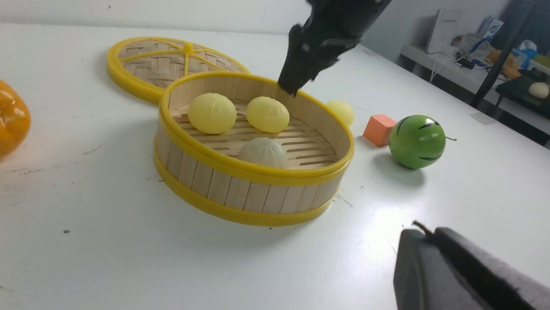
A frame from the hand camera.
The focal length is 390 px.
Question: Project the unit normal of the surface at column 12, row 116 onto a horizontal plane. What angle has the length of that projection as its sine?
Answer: 49 deg

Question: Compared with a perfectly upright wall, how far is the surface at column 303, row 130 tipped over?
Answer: 87 deg

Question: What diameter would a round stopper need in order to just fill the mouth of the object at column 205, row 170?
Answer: 8.2 inches

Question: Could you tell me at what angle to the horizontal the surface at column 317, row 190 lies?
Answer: 89 deg

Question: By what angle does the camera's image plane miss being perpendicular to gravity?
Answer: 58 deg

